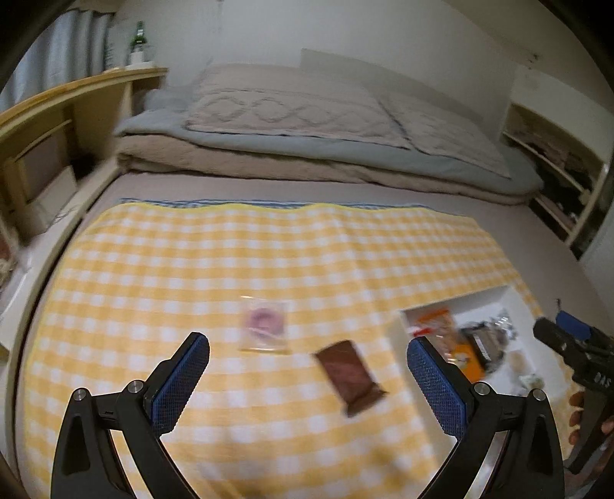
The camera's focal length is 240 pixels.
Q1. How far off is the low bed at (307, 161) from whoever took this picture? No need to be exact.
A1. The depth is 52 centimeters.

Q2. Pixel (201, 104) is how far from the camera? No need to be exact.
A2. The camera is 46 centimeters from pixel (201, 104).

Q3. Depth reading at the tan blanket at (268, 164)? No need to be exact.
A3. It's about 49 centimeters away.

